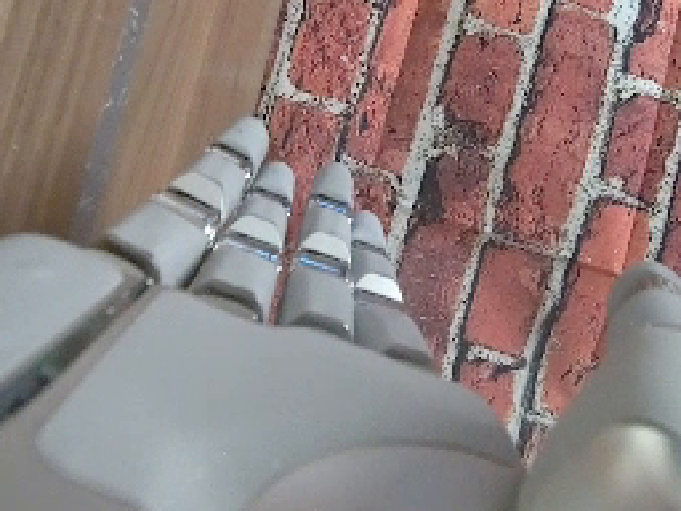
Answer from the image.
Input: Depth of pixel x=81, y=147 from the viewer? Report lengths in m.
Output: 0.209
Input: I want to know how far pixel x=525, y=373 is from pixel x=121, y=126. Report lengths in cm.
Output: 40.7
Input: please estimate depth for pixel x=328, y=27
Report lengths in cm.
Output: 48.8
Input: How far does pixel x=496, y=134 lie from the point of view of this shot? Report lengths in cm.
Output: 49.2
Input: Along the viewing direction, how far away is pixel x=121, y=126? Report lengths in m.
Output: 0.236
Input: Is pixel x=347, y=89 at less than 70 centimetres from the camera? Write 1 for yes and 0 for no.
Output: 1
